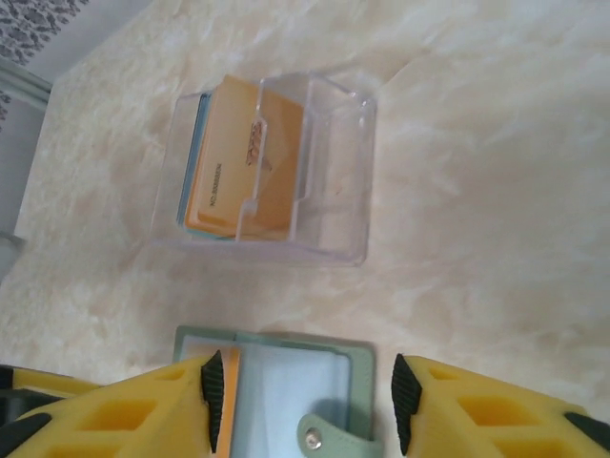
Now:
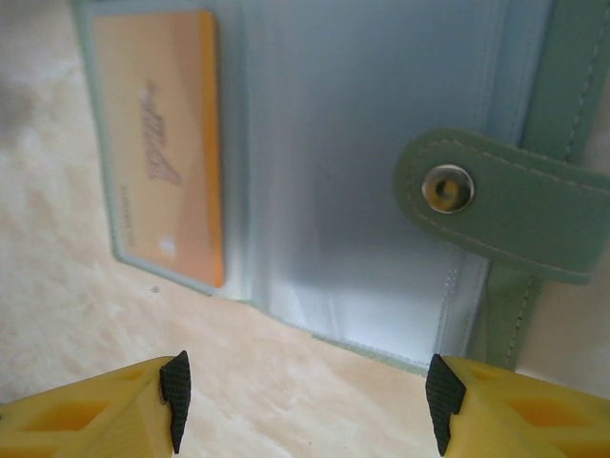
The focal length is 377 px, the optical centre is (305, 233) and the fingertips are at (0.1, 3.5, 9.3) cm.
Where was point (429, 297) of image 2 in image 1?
out of view
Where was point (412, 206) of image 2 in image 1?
[301, 445]
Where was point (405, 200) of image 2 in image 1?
[299, 440]
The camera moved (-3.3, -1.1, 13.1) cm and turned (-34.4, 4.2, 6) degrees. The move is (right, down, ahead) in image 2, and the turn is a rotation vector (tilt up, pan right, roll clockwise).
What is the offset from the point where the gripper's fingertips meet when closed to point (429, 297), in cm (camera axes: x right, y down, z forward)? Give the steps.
Match in image 1: out of view, so can't triangulate
Depth ≈ 9.8 cm
Right of the camera = (x − centre x) × depth / focal length = (429 − 305) × 9.8 / 377 = 3.2 cm
Down from the camera = (y − centre y) × depth / focal length = (297 − 233) × 9.8 / 377 = 1.7 cm
Offset = (right, down, depth) − fingertips = (3.2, 1.7, 9.8) − (0.1, 3.5, 9.3) = (3.1, -1.8, 0.5) cm
Between the fingers? maybe
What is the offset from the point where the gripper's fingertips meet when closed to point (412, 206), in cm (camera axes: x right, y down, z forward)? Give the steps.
Match in image 1: (301, 445)
Lens distortion: small
Corrected for the turn = (301, 445) rotated by (34.4, -4.2, -6) degrees = (283, 201)
Disparity in x = 283 − 412 = -129 px
Pixels from centre = 283 − 305 = -22 px
Depth = (focal length × move right − pixels from centre × move ahead) / disparity = (377 × (-3.3) − (-22) × 13.1) / (-129) = (-1244.1 − (-288.2)) / (-129) = -955.9 / (-129) = 7.4 cm
Right of the camera = (x − centre x) × depth / focal length = (412 − 305) × 7.4 / 377 = 2.1 cm
Down from the camera = (y − centre y) × depth / focal length = (206 − 233) × 7.4 / 377 = -0.5 cm
Offset = (right, down, depth) − fingertips = (2.1, -0.5, 7.4) − (0.1, 3.5, 9.3) = (2.0, -4.0, -1.9) cm
Between the fingers? no
